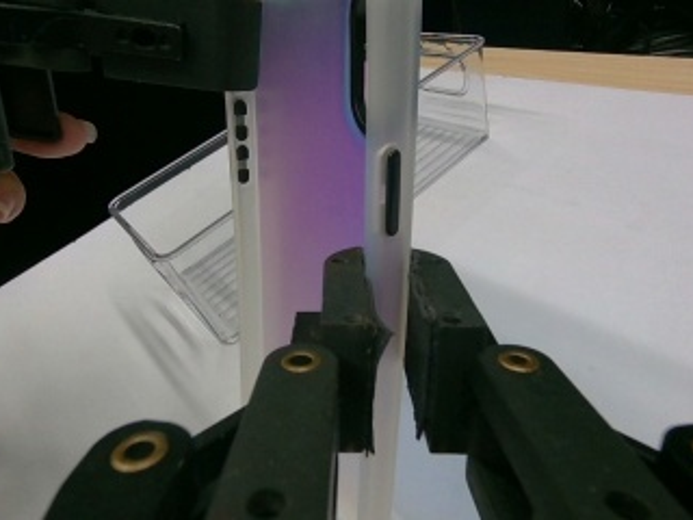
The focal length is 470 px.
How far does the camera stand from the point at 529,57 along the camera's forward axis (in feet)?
1.59

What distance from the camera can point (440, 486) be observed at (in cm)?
18.6

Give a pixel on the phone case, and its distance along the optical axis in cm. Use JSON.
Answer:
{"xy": [388, 131], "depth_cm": 7.8}

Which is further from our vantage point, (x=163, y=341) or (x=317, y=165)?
(x=163, y=341)

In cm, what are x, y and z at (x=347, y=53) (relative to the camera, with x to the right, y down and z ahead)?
(0.0, -4.8, 10.8)

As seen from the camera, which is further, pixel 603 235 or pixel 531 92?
pixel 531 92

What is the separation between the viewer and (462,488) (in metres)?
0.18

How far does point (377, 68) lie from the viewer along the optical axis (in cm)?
7.4

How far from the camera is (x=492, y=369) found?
0.225ft

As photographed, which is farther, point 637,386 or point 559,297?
point 559,297

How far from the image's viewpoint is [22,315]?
0.37m

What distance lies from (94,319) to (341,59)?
0.30 meters

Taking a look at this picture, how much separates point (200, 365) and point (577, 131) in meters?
0.30

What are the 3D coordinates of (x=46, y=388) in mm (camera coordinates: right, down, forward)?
(-190, 82, 295)

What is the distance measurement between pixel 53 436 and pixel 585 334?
11.32 inches

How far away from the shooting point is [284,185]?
131mm

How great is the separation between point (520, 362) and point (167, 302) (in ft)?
0.97

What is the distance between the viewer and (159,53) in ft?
0.36
